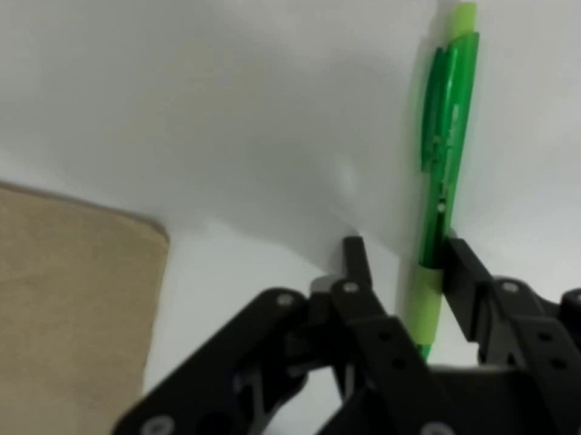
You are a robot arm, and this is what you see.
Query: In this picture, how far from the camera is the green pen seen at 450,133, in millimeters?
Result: About 145 millimeters.
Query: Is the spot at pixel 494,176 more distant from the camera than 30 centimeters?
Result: No.
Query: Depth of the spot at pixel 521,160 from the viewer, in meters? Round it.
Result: It's roughly 0.15 meters from the lens.
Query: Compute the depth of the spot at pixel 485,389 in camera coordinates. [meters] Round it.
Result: Around 0.09 meters.
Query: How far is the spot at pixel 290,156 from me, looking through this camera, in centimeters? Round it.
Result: The spot at pixel 290,156 sits about 16 centimeters away.
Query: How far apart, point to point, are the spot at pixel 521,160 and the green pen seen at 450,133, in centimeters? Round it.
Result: Around 3 centimeters.
